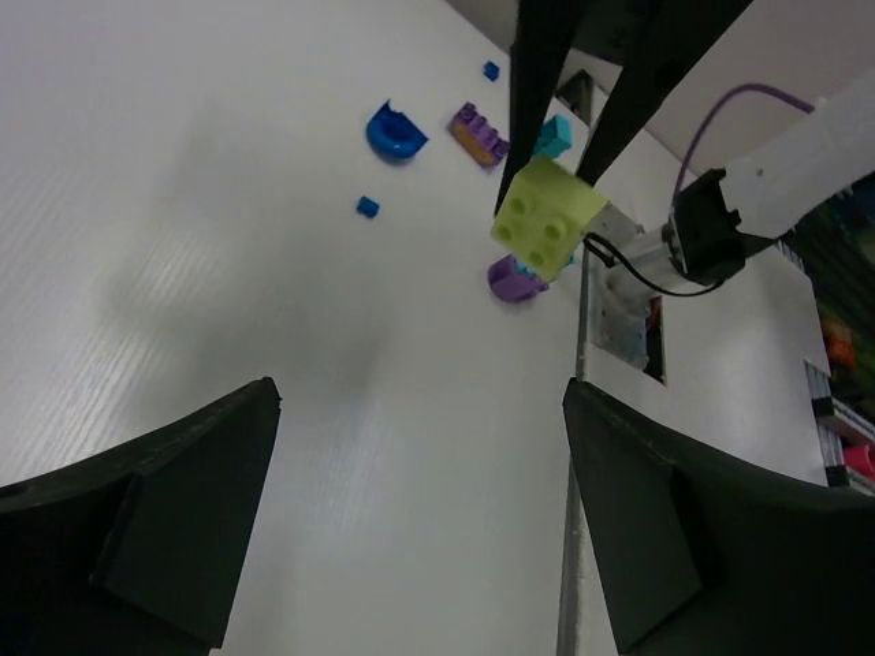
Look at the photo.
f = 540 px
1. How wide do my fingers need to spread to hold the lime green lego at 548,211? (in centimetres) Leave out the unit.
3.2
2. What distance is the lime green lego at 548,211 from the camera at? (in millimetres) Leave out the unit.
196
